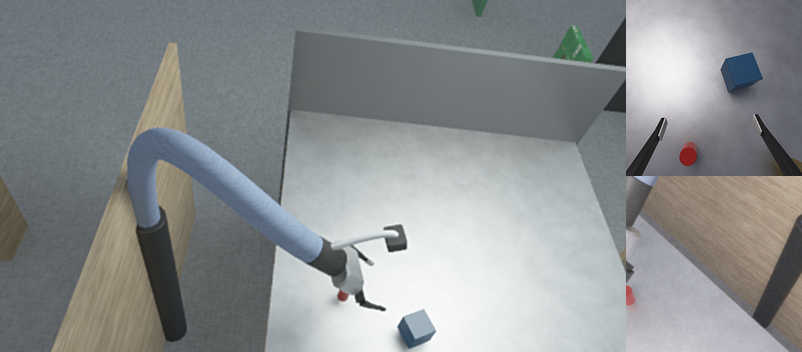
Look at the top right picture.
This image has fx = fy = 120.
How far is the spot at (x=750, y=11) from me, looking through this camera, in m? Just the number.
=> 0.329
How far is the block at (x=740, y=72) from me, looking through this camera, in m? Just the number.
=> 0.220
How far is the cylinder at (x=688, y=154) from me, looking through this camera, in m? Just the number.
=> 0.190
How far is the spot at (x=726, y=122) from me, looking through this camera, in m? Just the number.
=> 0.251
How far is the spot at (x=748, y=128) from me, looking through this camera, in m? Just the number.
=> 0.254
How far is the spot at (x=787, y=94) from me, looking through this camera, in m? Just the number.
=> 0.285
